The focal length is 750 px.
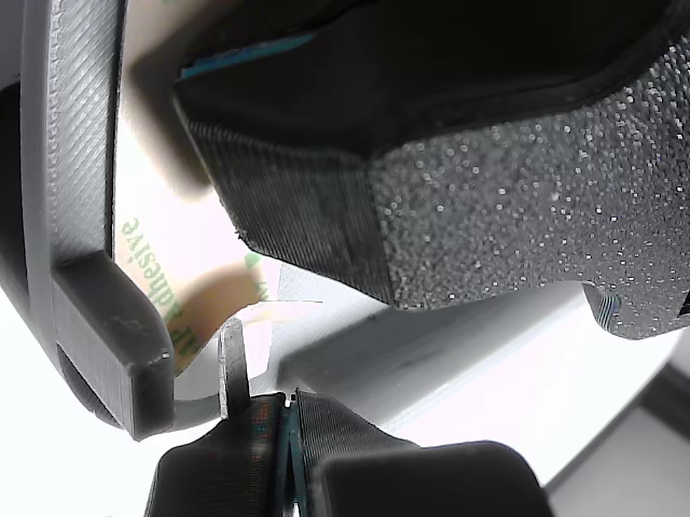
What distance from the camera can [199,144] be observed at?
0.077 m

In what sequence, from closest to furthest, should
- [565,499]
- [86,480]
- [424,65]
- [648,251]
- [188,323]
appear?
[424,65] < [648,251] < [188,323] < [86,480] < [565,499]

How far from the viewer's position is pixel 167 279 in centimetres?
10.1

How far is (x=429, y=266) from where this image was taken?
8.0 cm

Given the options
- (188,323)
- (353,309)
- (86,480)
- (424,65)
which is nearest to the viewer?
(424,65)

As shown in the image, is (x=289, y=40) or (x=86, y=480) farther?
(x=86, y=480)

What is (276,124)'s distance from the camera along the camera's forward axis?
70 millimetres

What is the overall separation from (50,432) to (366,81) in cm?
14.5

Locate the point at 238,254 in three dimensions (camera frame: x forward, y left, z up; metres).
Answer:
(0.110, 0.018, 0.003)

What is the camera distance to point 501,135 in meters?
0.064

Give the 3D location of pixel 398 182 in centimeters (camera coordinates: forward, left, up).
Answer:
(6.7, -0.4, 0.8)

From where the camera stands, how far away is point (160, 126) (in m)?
0.086

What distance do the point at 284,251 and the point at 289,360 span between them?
0.050m

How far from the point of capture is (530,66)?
0.206 ft

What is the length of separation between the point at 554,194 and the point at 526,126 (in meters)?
0.012

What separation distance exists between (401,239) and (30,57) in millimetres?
46

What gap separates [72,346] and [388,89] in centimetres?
5.1

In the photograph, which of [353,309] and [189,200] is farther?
[353,309]

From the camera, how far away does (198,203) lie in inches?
3.86

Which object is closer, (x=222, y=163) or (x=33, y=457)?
(x=222, y=163)

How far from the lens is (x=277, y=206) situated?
0.260 feet

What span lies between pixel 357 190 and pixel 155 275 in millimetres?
41

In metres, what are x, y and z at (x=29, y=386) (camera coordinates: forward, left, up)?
(0.160, 0.079, -0.027)
